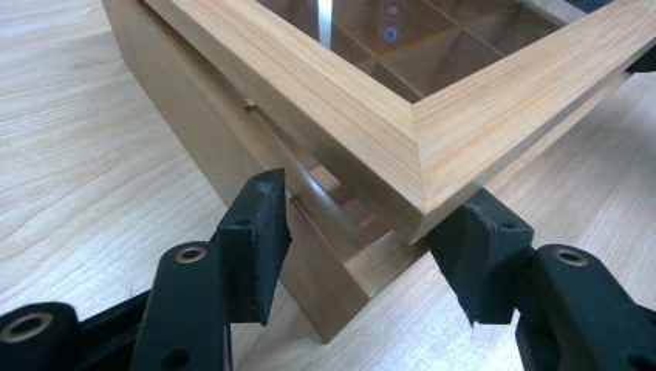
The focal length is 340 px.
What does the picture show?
It shows a gripper at the corner of a partly open wooden box with a glass-topped lid.

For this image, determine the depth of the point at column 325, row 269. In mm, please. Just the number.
102

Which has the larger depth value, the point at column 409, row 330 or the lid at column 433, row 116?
point at column 409, row 330

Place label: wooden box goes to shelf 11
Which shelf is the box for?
Shelf 11

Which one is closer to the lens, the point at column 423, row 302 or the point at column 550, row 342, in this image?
point at column 550, row 342

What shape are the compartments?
The compartments look rectangular.

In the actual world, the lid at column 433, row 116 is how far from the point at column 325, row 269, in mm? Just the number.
54

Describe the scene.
A wooden box with a glass-topped lid sits on a light wood-grain surface, with the lid partly raised. Divided compartments are visible through the glass. Two dark gripper fingers reach in from the bottom of the view, near the box's front corner.

